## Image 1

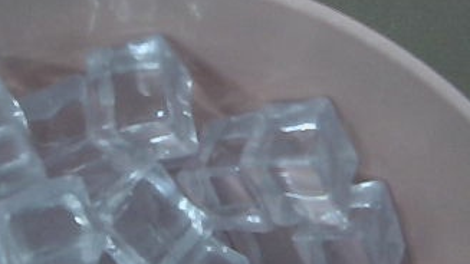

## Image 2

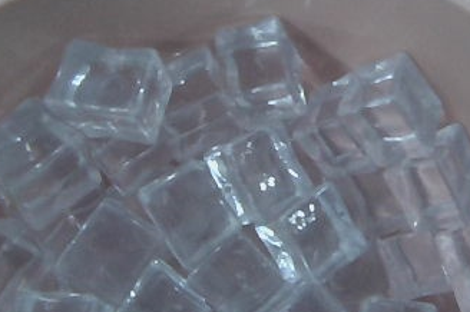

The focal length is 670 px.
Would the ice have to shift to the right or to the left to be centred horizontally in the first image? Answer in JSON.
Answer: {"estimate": "right"}
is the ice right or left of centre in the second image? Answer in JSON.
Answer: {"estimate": "left"}
